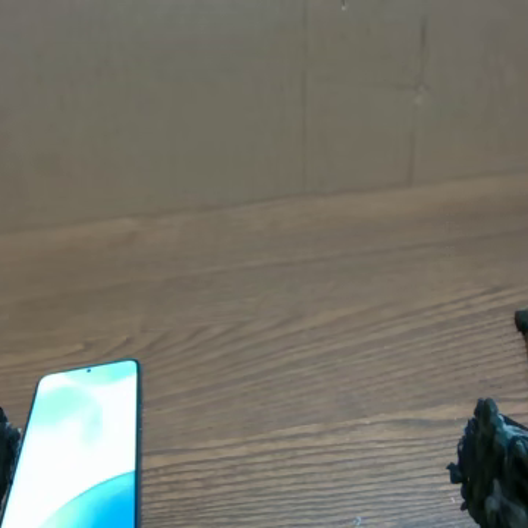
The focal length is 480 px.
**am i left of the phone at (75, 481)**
no

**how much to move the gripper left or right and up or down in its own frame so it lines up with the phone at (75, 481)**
Move 9.8 cm to the left and 16.4 cm down.

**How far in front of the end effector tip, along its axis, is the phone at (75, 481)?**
The phone at (75, 481): 12.2 cm.

